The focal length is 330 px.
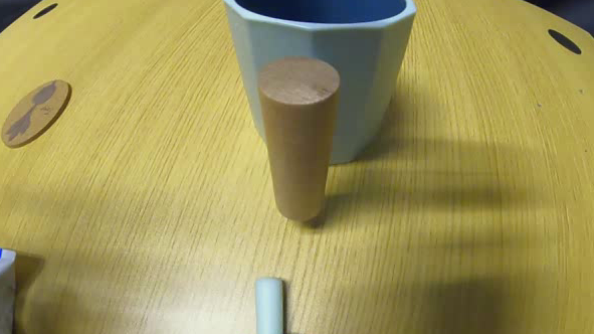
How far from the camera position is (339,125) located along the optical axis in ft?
0.483

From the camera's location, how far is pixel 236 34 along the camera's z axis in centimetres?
12.4

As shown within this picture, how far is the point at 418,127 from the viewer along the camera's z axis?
0.650 ft

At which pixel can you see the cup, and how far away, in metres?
(365, 67), 0.117 metres

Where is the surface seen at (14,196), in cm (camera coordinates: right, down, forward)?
(-21.9, 1.5, 17.9)

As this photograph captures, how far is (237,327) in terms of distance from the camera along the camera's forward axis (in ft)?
0.442

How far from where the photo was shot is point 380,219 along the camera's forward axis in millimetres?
164

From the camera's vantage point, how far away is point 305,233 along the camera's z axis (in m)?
0.161

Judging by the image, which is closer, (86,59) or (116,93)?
(116,93)

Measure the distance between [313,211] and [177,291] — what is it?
8.4cm

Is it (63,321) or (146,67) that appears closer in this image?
(63,321)

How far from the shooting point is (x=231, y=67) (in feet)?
0.770

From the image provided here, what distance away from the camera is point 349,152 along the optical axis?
0.571 feet

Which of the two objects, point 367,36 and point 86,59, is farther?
point 86,59

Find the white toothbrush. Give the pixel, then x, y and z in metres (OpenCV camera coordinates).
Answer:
(268,311), at (-0.012, 0.074, 0.133)

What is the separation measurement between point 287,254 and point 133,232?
0.090 metres

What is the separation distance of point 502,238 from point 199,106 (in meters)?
0.215

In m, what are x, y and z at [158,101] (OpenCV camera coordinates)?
(-0.100, -0.058, 0.219)

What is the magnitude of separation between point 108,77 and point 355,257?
0.848 ft
